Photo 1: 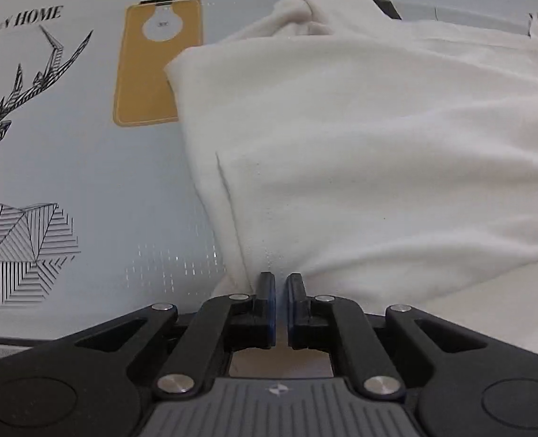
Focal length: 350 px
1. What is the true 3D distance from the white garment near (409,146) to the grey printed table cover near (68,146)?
7.9 in
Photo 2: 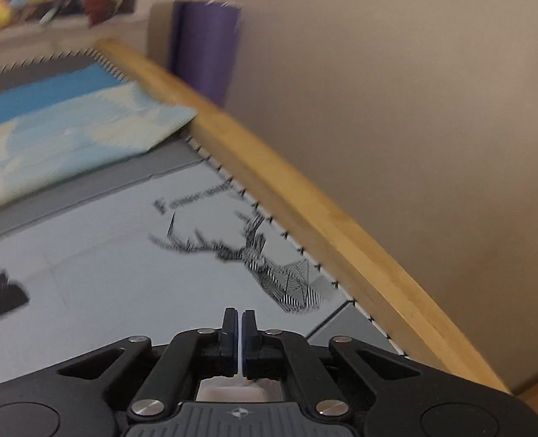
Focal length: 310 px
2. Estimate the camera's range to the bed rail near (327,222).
16.0 in
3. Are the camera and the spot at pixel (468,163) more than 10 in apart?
yep
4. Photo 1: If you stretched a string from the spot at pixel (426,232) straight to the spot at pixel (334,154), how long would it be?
2.5 in
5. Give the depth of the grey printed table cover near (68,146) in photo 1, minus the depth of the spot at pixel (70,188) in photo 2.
-7.6 in
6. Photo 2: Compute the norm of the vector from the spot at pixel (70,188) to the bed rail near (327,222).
14.4 in
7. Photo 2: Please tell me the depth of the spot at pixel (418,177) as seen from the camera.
25.4 in
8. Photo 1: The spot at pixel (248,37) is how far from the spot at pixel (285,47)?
1.0 in
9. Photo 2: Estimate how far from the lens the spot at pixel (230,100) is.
40.3 in
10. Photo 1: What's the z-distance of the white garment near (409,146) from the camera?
6.7 in
